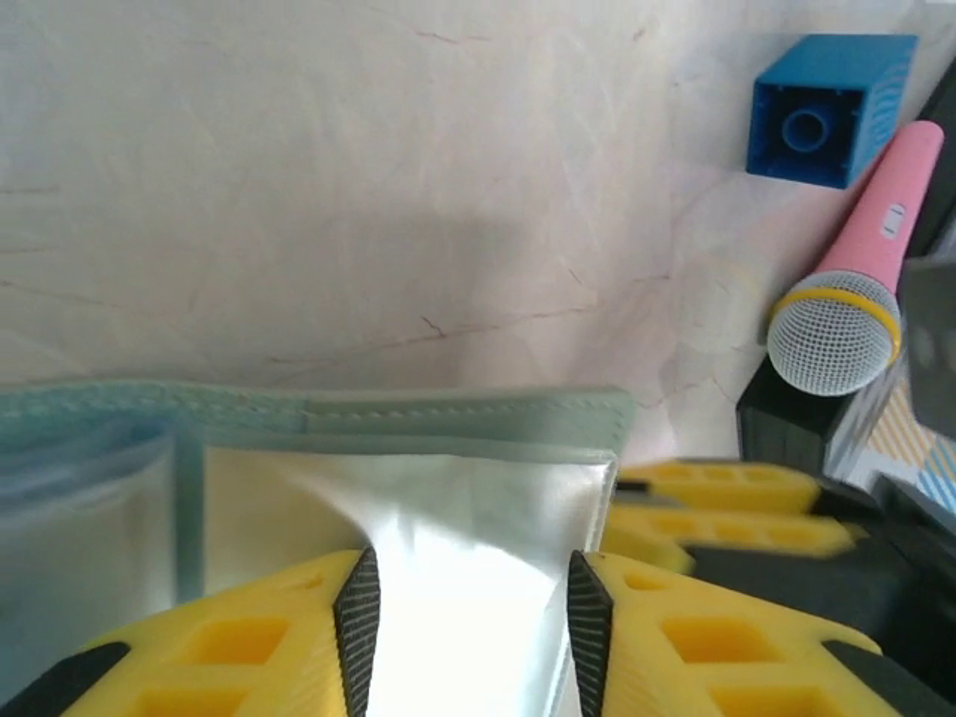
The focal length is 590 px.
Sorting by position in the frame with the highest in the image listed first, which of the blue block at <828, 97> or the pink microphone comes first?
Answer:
The blue block
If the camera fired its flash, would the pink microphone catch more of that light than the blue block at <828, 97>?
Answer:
No
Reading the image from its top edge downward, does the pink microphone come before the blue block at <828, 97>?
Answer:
No
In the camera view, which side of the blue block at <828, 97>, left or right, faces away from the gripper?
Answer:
Right
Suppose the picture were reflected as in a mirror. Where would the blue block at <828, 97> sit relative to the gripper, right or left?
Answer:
Left
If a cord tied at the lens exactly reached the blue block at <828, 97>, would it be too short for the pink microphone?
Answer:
Yes
